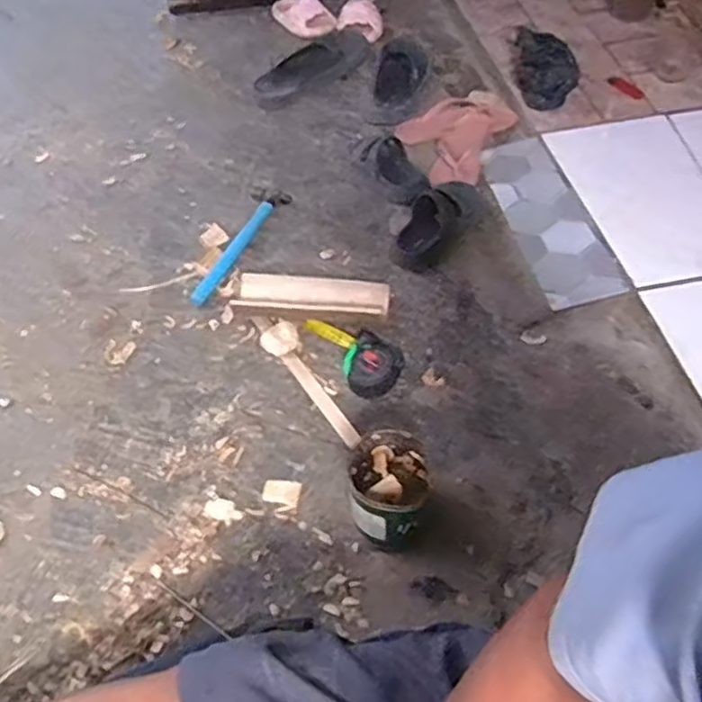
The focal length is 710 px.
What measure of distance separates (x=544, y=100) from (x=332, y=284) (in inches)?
21.03

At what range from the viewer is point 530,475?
2.948ft

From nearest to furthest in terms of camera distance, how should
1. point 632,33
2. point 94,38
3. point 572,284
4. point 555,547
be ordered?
point 555,547 → point 572,284 → point 632,33 → point 94,38

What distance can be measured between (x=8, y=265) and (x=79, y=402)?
33.9 cm

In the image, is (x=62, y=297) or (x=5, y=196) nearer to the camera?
(x=62, y=297)

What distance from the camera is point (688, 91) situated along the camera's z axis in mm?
1318

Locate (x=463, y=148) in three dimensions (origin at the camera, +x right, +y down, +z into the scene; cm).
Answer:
(20.0, -35.8, 125.3)

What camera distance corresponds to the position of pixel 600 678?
1.147ft

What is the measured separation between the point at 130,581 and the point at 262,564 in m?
0.16

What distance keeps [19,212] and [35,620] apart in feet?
2.48

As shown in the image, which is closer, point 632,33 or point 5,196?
point 5,196

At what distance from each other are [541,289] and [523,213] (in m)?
0.17

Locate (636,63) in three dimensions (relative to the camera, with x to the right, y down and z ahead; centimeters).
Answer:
(56.5, -56.9, 140.0)

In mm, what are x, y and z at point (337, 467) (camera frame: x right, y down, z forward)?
(-18, 154, 934)

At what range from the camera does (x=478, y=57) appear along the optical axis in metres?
1.49

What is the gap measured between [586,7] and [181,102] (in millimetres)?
893

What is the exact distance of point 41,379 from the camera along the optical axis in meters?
1.04

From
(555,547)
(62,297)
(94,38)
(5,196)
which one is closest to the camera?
(555,547)

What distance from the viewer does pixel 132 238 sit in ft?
4.02

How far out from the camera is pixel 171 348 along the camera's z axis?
1.07m

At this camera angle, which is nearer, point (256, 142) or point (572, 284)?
point (572, 284)

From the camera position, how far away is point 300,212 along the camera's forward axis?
4.031ft

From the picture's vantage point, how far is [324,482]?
922 mm
